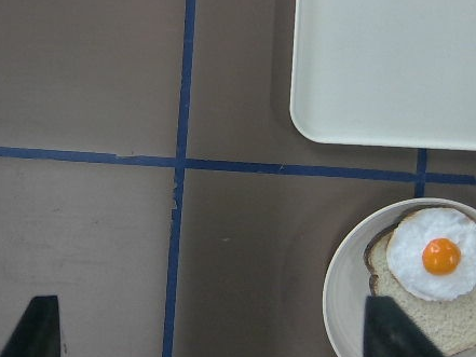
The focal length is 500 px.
- The tray at (402, 38) won't move. To reach it, does the plate at (344, 291) go up or down in the image?
[A] down
[B] up
- B
- Does the bread at (466, 321) have to be shifted right or left in the frame to come in line with the gripper?
[A] right
[B] left
- B
- Is the bread at (466, 321) down or up from the tray at (402, 38), going by the image?
[A] down
[B] up
- A
- If the robot picked up the bread at (466, 321), would it need to carry it left or right to reach the plate at (344, 291)?
[A] right
[B] left
- B
- Holding the camera still, in which sideways direction must the tray at (402, 38) be moved to be centred in the image?
[A] right
[B] left
- B
